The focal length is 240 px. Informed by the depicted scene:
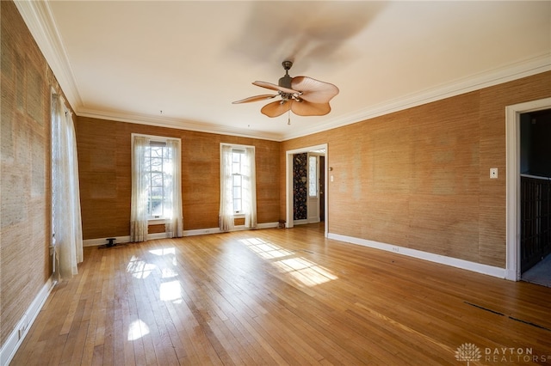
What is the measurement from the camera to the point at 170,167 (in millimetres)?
5680

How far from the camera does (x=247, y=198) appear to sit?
6.79 m

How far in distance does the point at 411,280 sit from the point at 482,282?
0.87 m

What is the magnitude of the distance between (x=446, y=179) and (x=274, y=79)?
10.1 feet

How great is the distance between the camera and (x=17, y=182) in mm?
1945

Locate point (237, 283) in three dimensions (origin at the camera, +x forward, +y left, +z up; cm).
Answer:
(306, 50, -130)

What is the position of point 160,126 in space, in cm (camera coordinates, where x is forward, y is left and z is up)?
(564, 276, 135)

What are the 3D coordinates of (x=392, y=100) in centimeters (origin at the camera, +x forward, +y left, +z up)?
(430, -214, 151)

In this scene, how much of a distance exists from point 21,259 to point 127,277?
1.41 metres

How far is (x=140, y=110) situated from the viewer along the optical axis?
196 inches

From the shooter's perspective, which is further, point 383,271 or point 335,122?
point 335,122

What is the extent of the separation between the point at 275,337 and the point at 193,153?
196 inches

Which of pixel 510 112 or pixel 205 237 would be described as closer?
pixel 510 112

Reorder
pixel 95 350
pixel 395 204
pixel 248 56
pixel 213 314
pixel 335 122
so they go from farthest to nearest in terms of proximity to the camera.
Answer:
pixel 335 122 → pixel 395 204 → pixel 248 56 → pixel 213 314 → pixel 95 350

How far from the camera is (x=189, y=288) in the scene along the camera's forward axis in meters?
2.89

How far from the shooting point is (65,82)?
3.43 metres

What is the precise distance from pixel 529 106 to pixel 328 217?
383 cm

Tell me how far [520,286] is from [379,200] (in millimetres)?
2199

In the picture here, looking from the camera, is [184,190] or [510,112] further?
[184,190]

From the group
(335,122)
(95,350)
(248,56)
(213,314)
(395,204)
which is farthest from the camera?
(335,122)

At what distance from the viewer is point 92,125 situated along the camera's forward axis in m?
4.95

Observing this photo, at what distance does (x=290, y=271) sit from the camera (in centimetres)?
344

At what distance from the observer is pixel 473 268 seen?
11.1 feet
